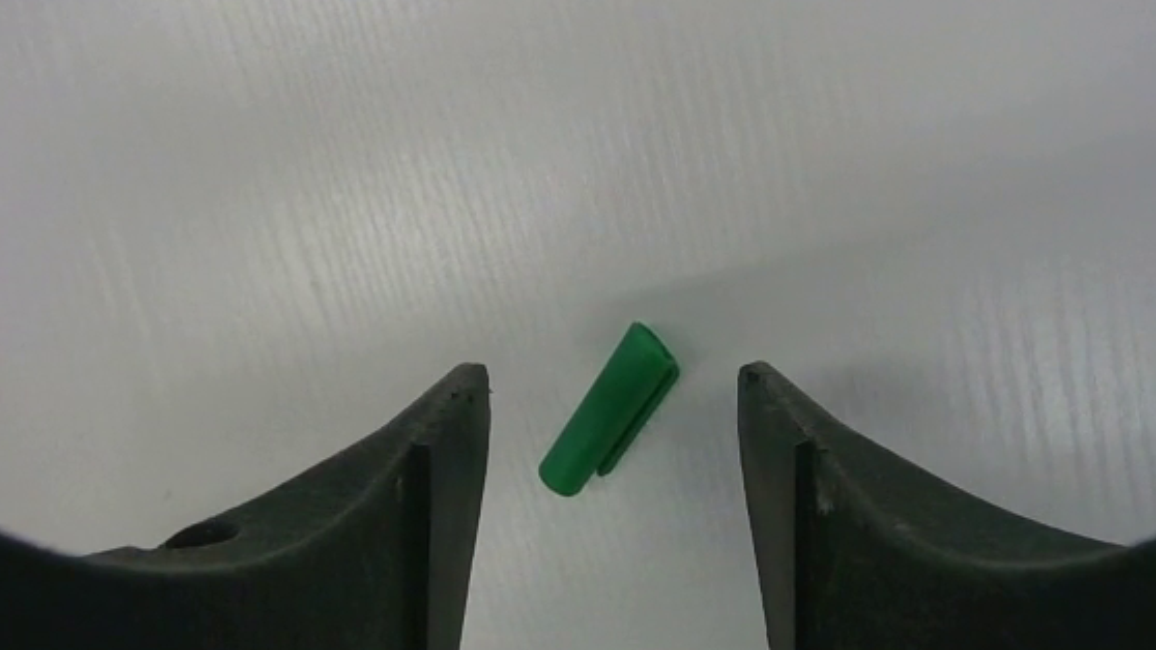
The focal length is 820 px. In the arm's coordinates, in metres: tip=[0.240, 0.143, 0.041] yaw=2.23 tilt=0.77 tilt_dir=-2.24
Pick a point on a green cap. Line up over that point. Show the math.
Green cap: pixel (639, 375)
Going straight down, the gripper lands at: (635, 357)
Offset right in the image ≈ 0.001 m
Offset up in the image ≈ -0.003 m
Image right, in the arm's axes = (cos(yaw), sin(yaw)) = (cos(2.23), sin(2.23)) = (-0.612, 0.790)
Image up, in the arm's axes = (-sin(yaw), cos(yaw)) = (-0.790, -0.612)
Move = offset right · image right + offset up · image up = 0.001 · (-0.612, 0.790) + (-0.003) · (-0.790, -0.612) = (0.002, 0.003) m
Goal = tip + move = (0.240, 0.143) + (0.002, 0.003) = (0.242, 0.146) m
Length of the move = √(0.002² + 0.003²) = 0.004 m
Already lined up (within 0.02 m)? 0.004 < 0.02, so yes
